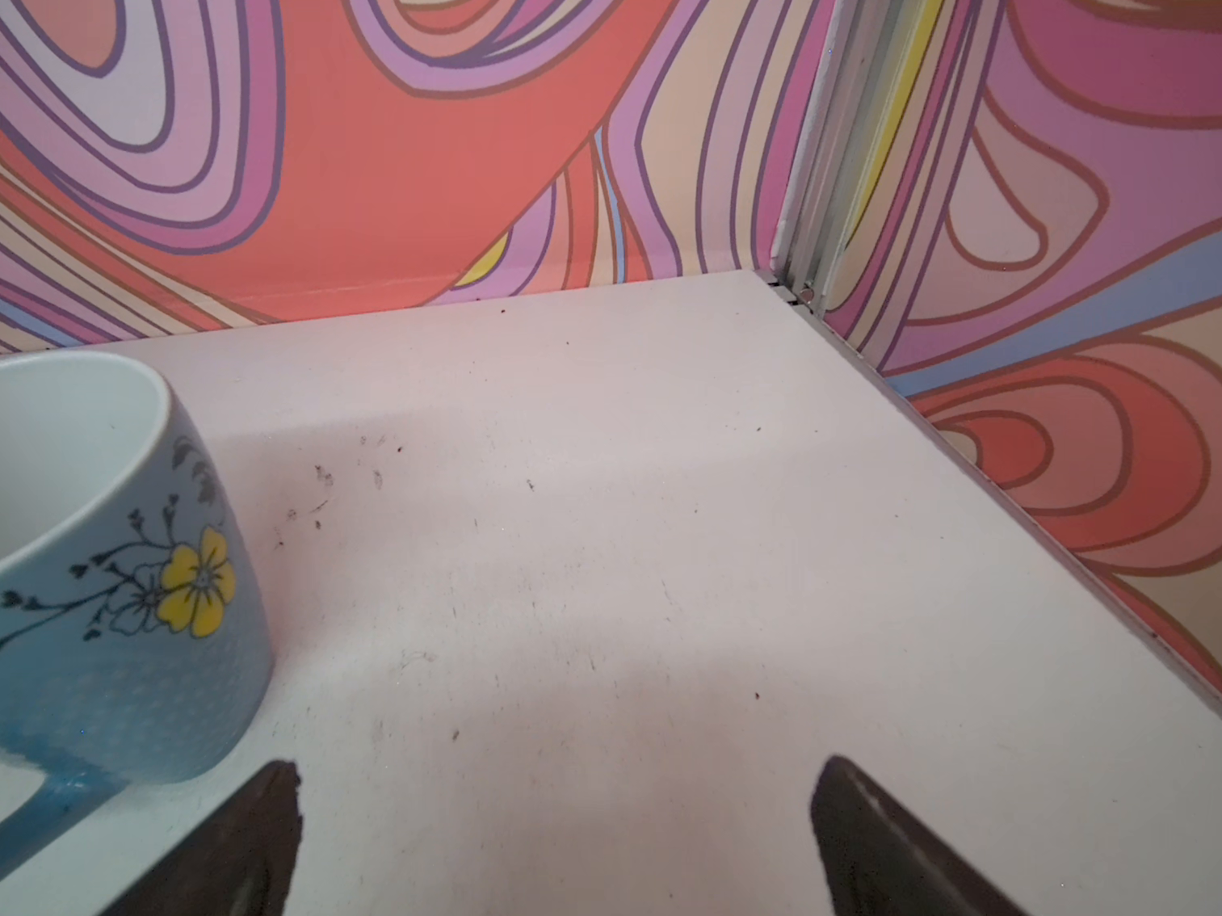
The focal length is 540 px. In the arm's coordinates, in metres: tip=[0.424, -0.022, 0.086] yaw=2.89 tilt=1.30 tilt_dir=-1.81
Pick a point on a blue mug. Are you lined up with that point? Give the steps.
Blue mug: pixel (54, 600)
Going straight down, the gripper lands at: (548, 905)
Error right in the picture ≈ -0.094 m
Error up in the picture ≈ 0.027 m
Picture right, in the arm's axes = (cos(yaw), sin(yaw)) = (cos(2.89), sin(2.89)) = (-0.969, 0.249)
Picture up, in the arm's axes = (-sin(yaw), cos(yaw)) = (-0.249, -0.969)
Move = error right × picture right + error up × picture up = -0.094 × (-0.969, 0.249) + 0.027 × (-0.249, -0.969) = (0.084, -0.050) m
New position = tip + move = (0.424, -0.022) + (0.084, -0.050) = (0.508, -0.072) m
Length of the move = √(0.084² + (-0.050)²) = 0.098 m
Lined up (within 0.02 m)? 0.098 ≥ 0.02, so no
